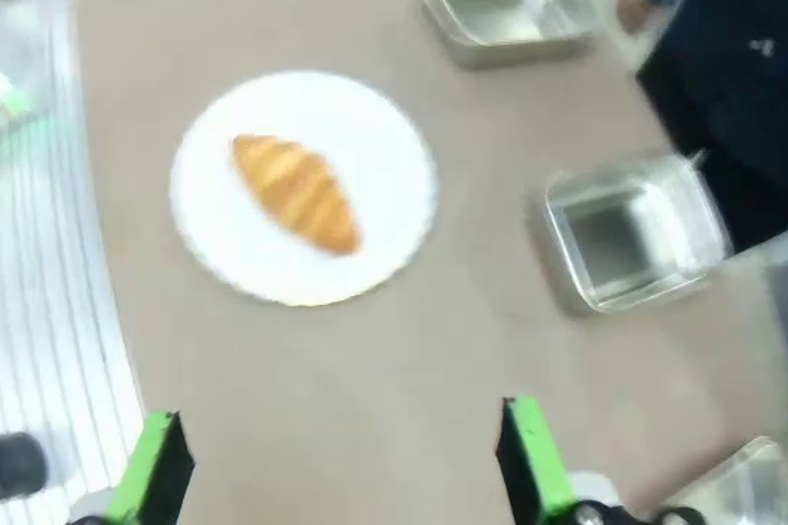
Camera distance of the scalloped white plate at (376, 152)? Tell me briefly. Maybe 46.9 cm.
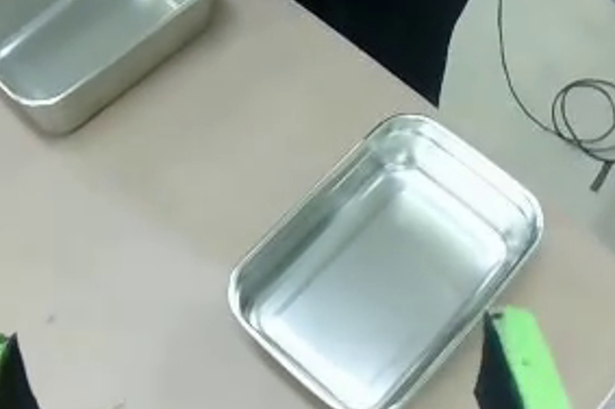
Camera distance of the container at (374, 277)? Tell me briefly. Maybe 50.6 cm.
